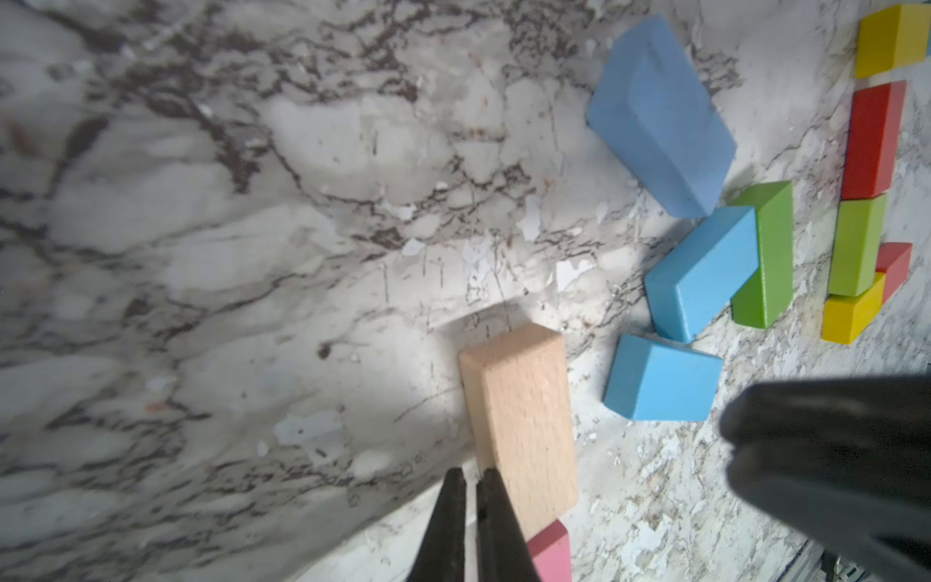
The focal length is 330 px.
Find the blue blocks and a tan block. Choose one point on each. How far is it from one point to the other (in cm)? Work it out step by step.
Blue blocks: at (702, 272), depth ≈ 12.8 cm
Tan block: at (521, 423), depth ≈ 9.1 cm
Offset in the image plane ≈ 8.7 cm
Depth offset = 12.8 - 9.1 = 3.7 cm
Distance = √(offset in the image plane² + depth offset²) = √(8.7² + 3.7²) = 9.5 cm
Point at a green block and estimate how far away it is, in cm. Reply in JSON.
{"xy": [771, 252], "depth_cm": 15.2}
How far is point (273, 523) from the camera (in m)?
0.082
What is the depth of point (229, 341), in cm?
7.1
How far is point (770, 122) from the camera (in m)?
0.161
